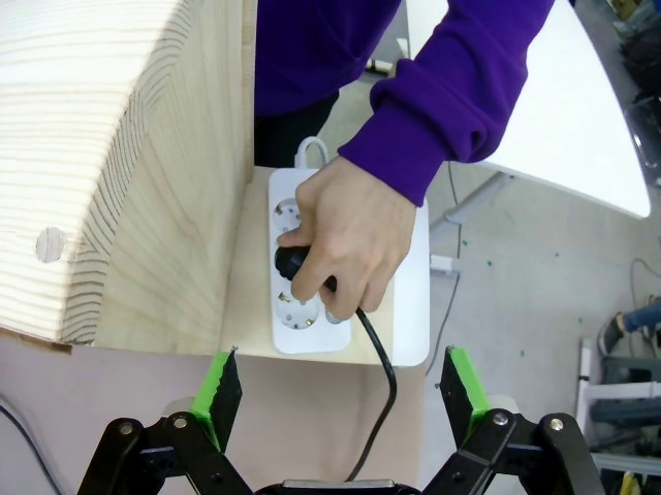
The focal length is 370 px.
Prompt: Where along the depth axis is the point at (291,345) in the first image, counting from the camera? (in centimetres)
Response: 34.2 cm

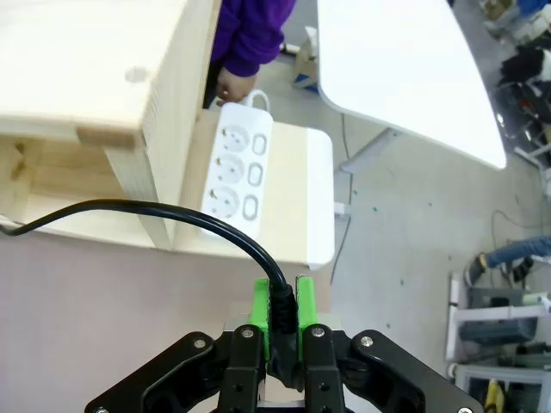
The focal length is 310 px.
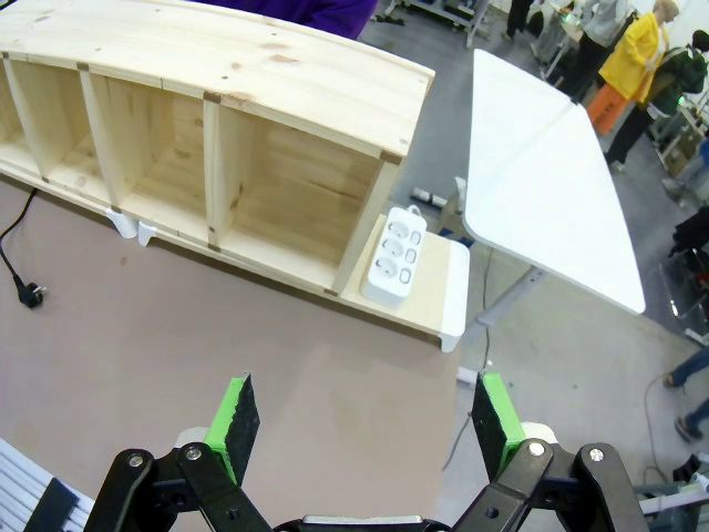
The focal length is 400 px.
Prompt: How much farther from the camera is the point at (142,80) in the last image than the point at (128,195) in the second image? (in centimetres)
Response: 20.9 cm

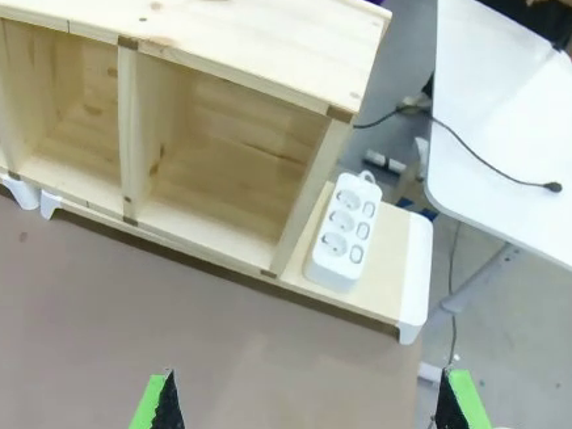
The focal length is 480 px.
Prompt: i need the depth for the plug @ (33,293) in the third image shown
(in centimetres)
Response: 49.1 cm

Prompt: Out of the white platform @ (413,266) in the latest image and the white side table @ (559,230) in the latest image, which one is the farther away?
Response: The white side table

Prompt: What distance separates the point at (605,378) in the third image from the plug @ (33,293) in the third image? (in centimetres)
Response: 244.4 cm

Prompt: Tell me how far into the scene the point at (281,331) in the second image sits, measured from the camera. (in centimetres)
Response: 12.9 cm

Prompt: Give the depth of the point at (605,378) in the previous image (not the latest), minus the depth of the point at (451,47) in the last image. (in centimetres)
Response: 57.8 cm

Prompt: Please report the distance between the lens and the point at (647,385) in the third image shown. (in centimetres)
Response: 197.3 cm

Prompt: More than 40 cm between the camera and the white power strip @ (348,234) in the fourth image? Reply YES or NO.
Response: YES

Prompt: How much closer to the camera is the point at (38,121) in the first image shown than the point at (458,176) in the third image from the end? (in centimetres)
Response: 185.0 cm

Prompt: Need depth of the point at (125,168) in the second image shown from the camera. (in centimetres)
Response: 11.9 cm

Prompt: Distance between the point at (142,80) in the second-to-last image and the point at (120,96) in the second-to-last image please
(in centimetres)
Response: 12.5 cm

